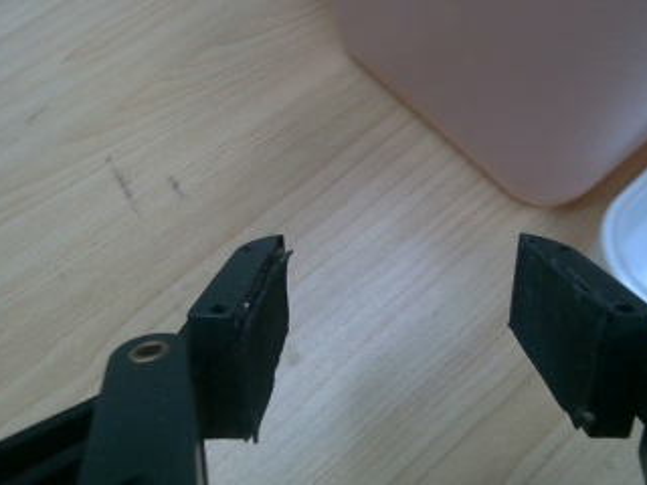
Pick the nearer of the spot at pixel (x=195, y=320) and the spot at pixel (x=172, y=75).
The spot at pixel (x=195, y=320)
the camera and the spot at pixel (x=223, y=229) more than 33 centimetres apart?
No
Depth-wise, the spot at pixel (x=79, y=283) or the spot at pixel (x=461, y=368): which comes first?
The spot at pixel (x=461, y=368)
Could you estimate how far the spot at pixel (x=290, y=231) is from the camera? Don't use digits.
Nineteen centimetres
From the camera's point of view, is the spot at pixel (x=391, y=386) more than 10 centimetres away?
Yes
